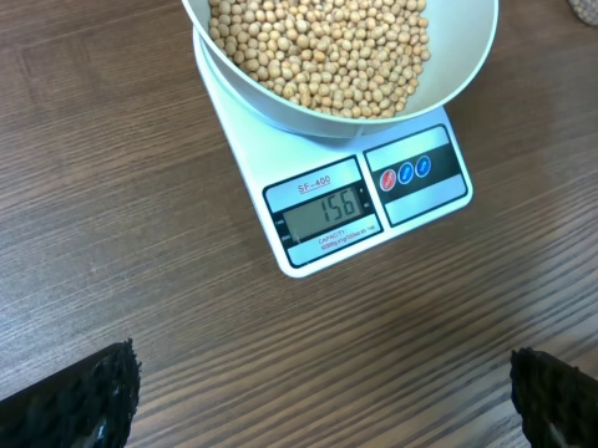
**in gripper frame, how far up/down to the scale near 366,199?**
Down 1.3 in

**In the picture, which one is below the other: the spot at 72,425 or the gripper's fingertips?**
The spot at 72,425

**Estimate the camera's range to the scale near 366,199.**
10.7 in

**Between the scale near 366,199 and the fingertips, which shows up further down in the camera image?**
The fingertips

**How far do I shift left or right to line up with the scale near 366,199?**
Right 0.8 in

